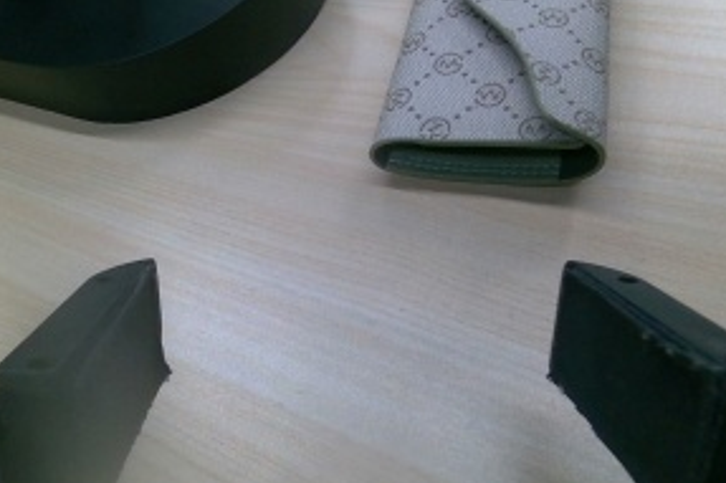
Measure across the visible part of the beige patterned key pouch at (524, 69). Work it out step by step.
Actual span ≈ 6.0 cm
Edge pixels: (395, 69), (605, 69)
Span in the image = 605 − 395 = 210 px
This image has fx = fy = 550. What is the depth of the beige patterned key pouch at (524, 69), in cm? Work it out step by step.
Distance = focal length × actual span ÷ span in the image = 550 × 6.0 ÷ 210 = 15.7 cm
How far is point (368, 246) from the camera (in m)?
0.166
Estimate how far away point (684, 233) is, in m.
0.145
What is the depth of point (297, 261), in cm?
16.9
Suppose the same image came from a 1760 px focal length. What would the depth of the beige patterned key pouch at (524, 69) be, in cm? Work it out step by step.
Distance = focal length × actual span ÷ span in the image = 1760 × 6.0 ÷ 210 = 50.3 cm
